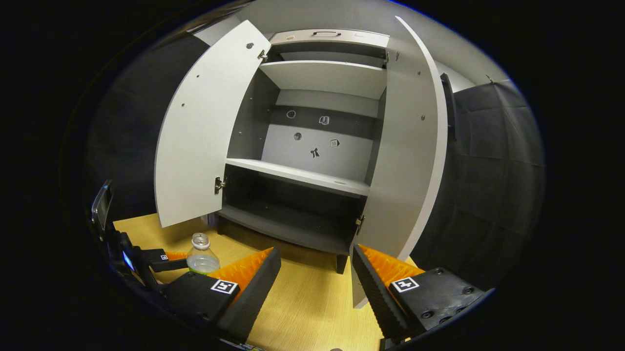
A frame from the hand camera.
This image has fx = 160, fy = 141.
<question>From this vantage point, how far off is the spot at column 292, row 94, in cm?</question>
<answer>It's roughly 64 cm from the lens.</answer>
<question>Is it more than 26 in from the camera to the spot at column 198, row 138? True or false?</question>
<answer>false</answer>
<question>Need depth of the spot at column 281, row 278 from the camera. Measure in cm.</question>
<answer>The camera is 38 cm from the spot at column 281, row 278.</answer>
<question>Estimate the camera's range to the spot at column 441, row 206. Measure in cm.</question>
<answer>Close to 80 cm.</answer>
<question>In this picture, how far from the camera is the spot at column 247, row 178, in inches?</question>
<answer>24 in from the camera.</answer>
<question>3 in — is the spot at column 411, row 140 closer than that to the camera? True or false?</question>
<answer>false</answer>
